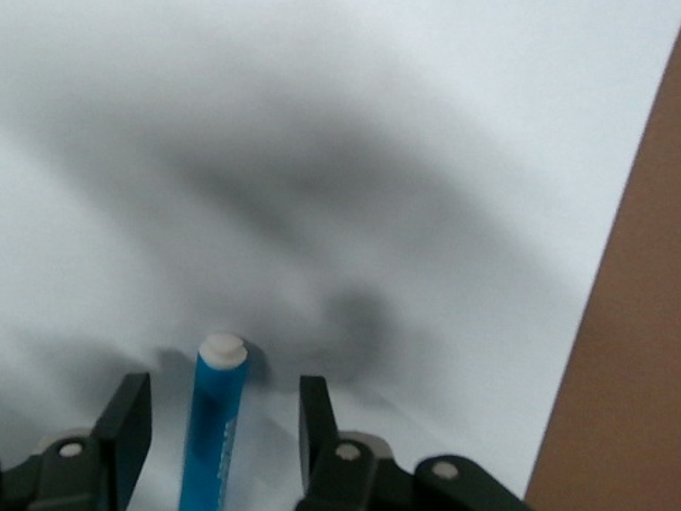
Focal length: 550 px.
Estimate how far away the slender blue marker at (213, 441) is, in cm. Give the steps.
Real size ≈ 1.6 cm
Opposite edges: (185, 437), (233, 444)
Size in pixels = sqrt((233 - 185)^2 + (444 - 437)^2) = 49 px
Depth = focal length * real size / size in pixels = 550 * 1.6 / 49 = 18.0 cm
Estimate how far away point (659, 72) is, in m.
0.152
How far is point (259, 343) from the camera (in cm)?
17.9
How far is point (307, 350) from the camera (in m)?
0.178
